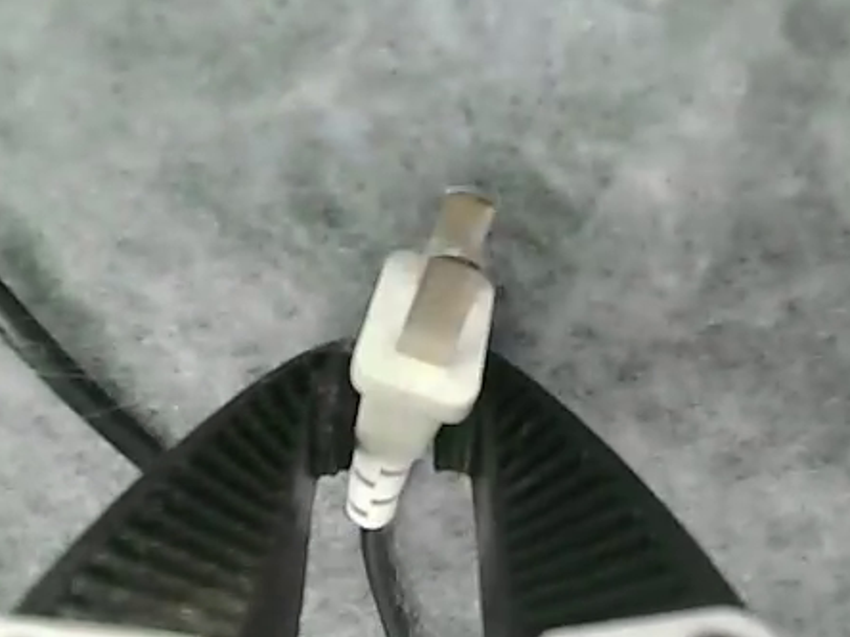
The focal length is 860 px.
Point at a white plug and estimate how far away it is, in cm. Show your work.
Position in the image: (424, 341)
Endpoints: (355, 349), (483, 370)
Apparent size = √((483 − 355)² + (370 − 349)²) = 130 px
True size ≈ 1.6 cm
Distance from the camera = focal length × true size / apparent size = 860 × 1.6 / 130 = 10.6 cm
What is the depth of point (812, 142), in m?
0.102
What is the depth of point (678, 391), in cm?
11.9
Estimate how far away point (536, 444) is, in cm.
10.4
